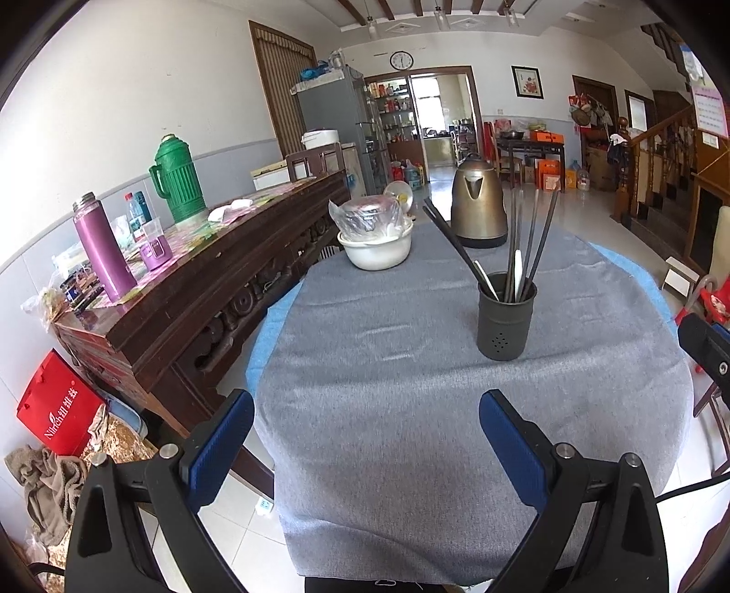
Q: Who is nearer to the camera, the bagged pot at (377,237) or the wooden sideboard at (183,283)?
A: The wooden sideboard.
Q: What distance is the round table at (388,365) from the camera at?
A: 40.0 cm.
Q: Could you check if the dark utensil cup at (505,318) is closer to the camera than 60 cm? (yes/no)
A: Yes.
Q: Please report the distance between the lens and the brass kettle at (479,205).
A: 59.0 cm.
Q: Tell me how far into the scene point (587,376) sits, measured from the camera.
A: 29.0 cm.
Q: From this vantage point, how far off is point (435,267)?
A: 60.8 cm.
